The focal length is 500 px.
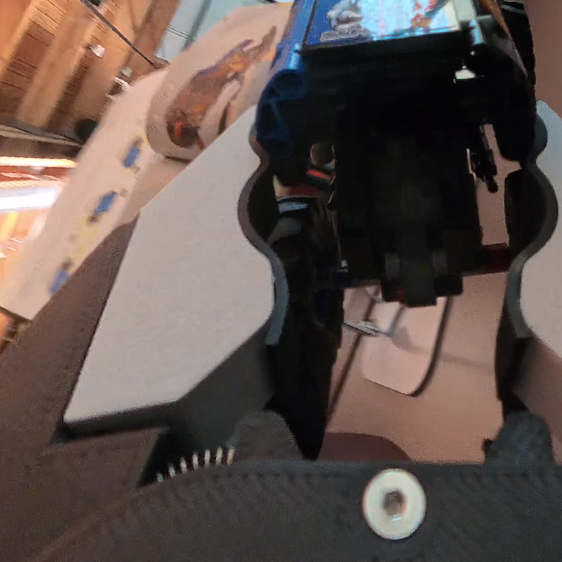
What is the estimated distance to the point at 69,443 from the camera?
72mm

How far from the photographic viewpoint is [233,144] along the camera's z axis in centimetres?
11.3

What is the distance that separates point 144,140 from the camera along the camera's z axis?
1.756 feet

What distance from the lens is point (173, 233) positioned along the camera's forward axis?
95 millimetres

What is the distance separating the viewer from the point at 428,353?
39.1 cm

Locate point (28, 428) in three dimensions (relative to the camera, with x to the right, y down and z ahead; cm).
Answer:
(-2.8, 1.5, 7.4)

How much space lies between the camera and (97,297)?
0.284 feet

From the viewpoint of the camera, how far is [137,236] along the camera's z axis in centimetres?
9.5

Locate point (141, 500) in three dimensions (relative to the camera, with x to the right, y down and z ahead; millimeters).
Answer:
(-12, 20, 61)

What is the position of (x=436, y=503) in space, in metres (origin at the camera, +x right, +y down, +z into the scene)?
(0.016, 0.021, 0.054)

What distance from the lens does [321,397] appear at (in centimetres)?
12.5

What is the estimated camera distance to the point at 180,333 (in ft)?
0.260
